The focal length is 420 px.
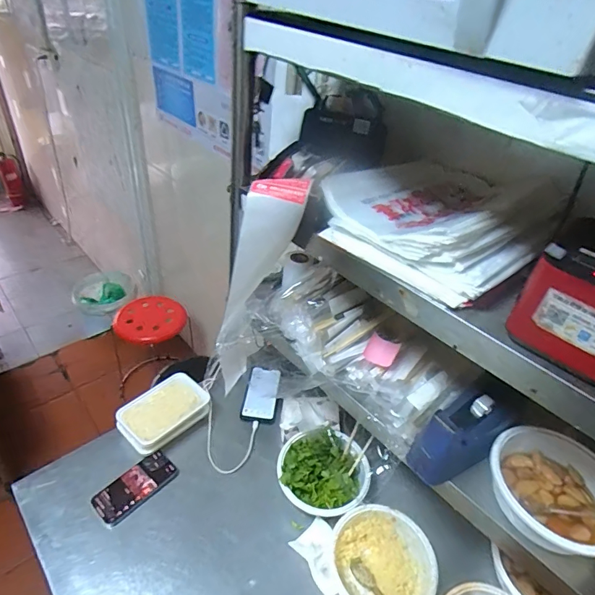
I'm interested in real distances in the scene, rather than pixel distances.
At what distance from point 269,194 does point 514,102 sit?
333 mm

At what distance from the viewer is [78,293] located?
8.440ft

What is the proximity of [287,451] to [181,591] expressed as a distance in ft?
0.93

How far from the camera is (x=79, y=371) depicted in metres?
2.24

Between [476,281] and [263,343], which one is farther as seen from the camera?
[263,343]

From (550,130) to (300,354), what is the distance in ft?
1.67

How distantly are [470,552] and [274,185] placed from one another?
76.2 centimetres

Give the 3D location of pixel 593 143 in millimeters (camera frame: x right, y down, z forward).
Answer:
(239, -125, 344)

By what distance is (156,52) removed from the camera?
171.8cm

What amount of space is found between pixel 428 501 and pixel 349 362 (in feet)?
1.18

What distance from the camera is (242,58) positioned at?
25.08 inches

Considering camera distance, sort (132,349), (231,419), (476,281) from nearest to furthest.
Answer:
1. (476,281)
2. (231,419)
3. (132,349)

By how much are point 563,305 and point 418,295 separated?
15.7 cm

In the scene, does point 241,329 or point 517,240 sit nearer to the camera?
point 517,240

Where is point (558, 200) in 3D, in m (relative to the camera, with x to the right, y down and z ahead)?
(0.387, -0.145, 0.631)

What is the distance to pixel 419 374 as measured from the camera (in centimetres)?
71.9

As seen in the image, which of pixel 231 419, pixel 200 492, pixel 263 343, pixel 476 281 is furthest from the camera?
pixel 263 343

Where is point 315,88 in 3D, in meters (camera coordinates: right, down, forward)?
(0.036, -0.432, 0.877)

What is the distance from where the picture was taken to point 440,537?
2.717 feet

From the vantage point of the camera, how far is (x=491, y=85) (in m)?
0.39

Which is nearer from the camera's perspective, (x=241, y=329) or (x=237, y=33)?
(x=237, y=33)

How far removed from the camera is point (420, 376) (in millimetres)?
712

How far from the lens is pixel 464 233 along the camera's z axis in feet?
1.64
